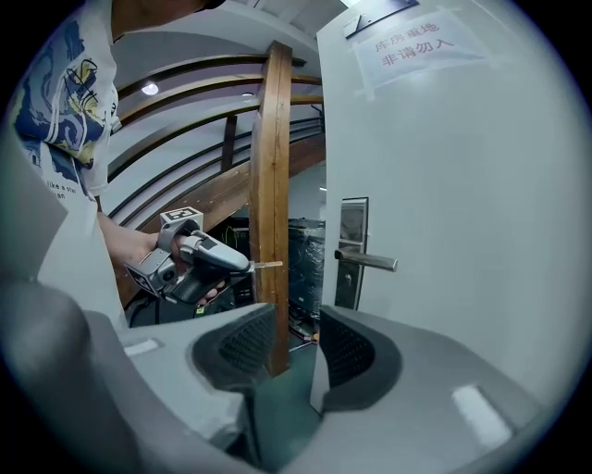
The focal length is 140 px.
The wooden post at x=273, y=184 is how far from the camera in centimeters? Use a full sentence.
The distance from the camera to the wooden post at x=273, y=184 is 58.5 cm.
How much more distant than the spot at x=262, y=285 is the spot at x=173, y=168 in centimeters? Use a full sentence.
The spot at x=173, y=168 sits deeper in the scene than the spot at x=262, y=285, by 61.8 cm.
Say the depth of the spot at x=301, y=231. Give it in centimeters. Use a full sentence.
The spot at x=301, y=231 appears at a camera distance of 103.4 cm.
